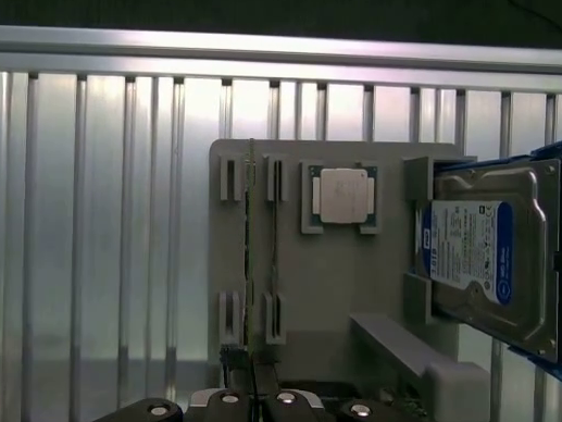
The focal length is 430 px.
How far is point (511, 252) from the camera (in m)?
0.23
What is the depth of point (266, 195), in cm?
33.1
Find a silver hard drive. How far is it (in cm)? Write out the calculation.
Position in the image: (485, 253)
Edge pixels: (486, 331), (490, 163)
Apparent size = sqrt((490 - 486)^2 + (331 - 163)^2) = 168 px
Actual size: about 10.2 cm
Distance from the camera = focal length * actual size / apparent size = 430 * 10.2 / 168 = 26.1 cm
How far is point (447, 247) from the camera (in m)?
0.30
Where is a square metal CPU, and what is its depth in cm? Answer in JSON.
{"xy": [344, 196], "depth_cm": 33.7}
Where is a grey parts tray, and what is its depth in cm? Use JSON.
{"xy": [327, 298], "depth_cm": 35.0}
